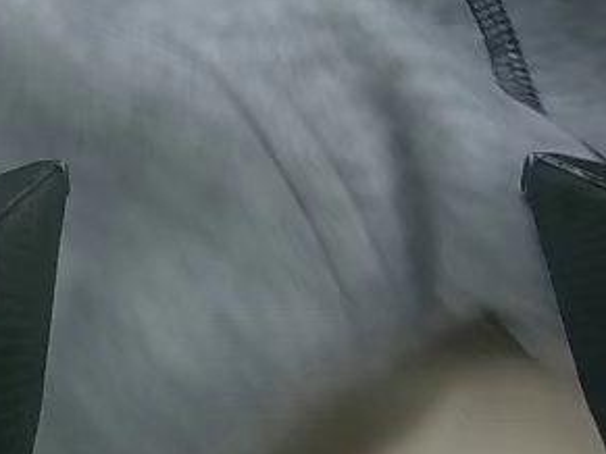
pixel column 515, row 188 depth value	4 inches.
pixel column 517, row 34-pixel column 565, row 194 closer to camera	Pixel column 565, row 194.
pixel column 515, row 188–pixel column 194, row 319 distance	2 inches.
depth to pixel column 194, row 319	5 inches.
pixel column 534, row 148 z-depth	4 inches.
sensor-to-pixel column 203, row 130 distance	5 inches.
